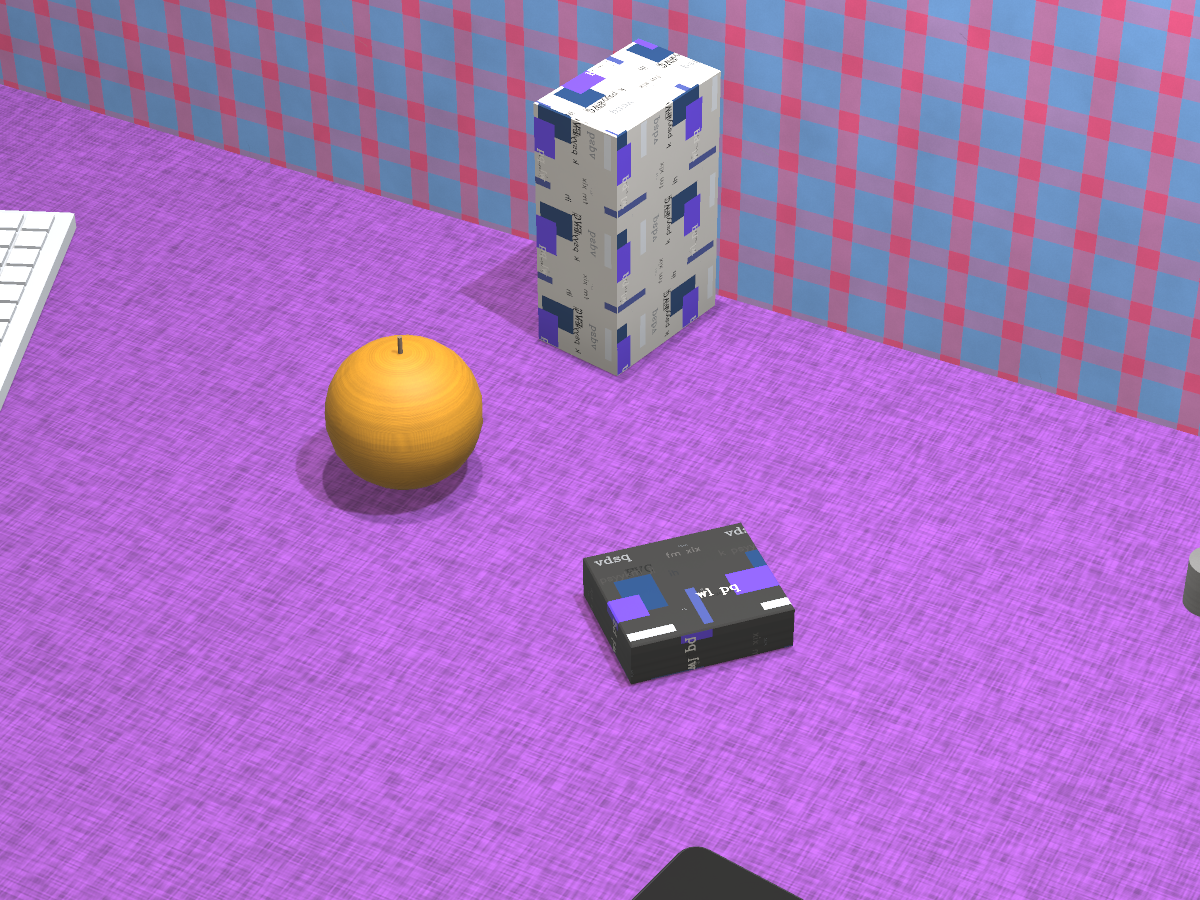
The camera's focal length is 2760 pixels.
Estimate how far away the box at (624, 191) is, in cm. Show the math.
Actual size ≈ 18.3 cm
Edges: (620, 373), (628, 45)
Apparent size = √((628 − 620)² + (373 − 45)²) = 328 px
Depth = focal length × actual size / apparent size = 2760 × 18.3 / 328 = 154.0 cm
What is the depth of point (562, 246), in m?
1.534
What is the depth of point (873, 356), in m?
1.573
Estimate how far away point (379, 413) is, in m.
1.427
